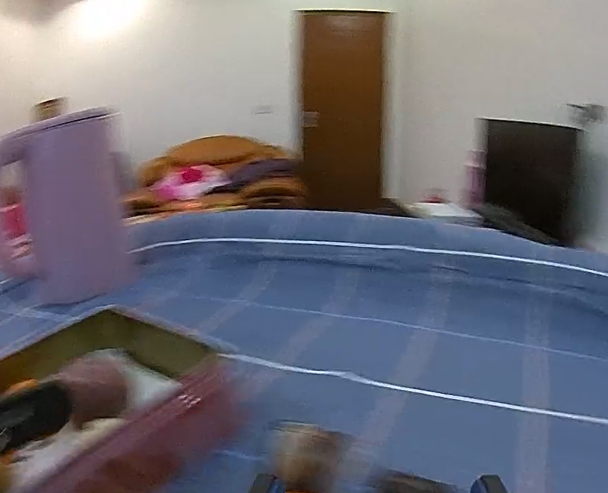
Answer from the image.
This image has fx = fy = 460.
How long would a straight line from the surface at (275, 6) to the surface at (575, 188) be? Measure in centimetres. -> 361 centimetres
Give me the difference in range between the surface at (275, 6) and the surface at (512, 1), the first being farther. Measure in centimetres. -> 209 centimetres
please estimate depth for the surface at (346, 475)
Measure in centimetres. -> 21 centimetres
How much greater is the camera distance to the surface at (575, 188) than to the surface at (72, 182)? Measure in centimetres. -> 91 centimetres
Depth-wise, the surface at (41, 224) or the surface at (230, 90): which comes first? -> the surface at (41, 224)
